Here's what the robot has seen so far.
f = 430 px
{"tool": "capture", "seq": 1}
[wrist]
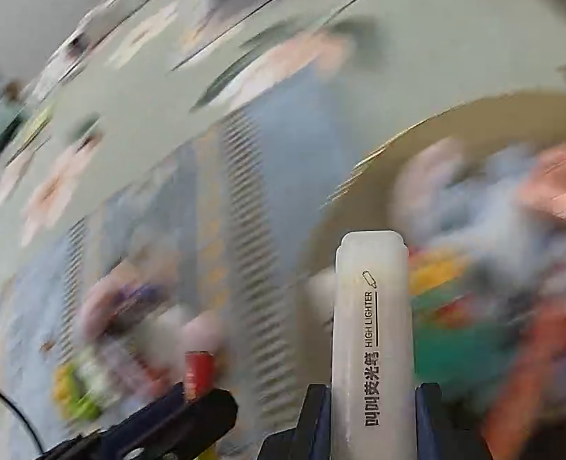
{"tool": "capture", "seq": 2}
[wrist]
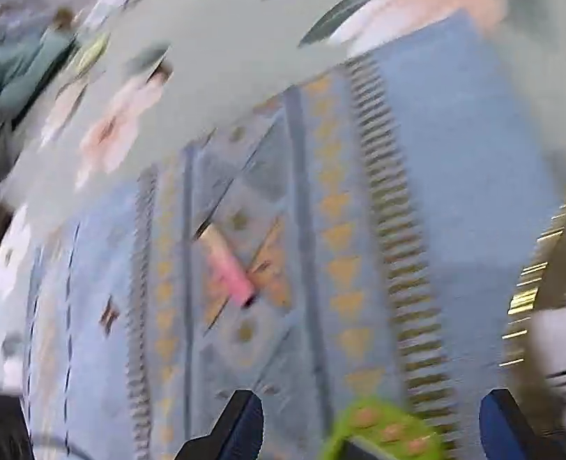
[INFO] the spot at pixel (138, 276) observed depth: 376 mm
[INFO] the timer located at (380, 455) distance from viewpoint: 207 mm
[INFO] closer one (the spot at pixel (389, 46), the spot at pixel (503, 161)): The spot at pixel (503, 161)
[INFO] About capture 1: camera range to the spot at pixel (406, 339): 126 mm
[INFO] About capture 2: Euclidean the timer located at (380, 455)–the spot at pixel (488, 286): 115 mm
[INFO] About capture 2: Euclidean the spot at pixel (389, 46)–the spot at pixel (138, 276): 294 mm
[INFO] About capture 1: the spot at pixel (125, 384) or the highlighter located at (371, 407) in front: The highlighter located at (371, 407)
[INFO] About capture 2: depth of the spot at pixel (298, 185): 323 mm
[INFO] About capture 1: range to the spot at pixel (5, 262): 634 mm
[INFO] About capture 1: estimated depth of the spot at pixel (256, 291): 345 mm
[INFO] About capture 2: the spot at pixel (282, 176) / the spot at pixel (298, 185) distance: 19 mm
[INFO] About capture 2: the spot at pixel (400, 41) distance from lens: 331 mm
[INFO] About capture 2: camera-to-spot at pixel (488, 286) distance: 225 mm
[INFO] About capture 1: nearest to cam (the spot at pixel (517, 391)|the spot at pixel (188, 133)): The spot at pixel (517, 391)
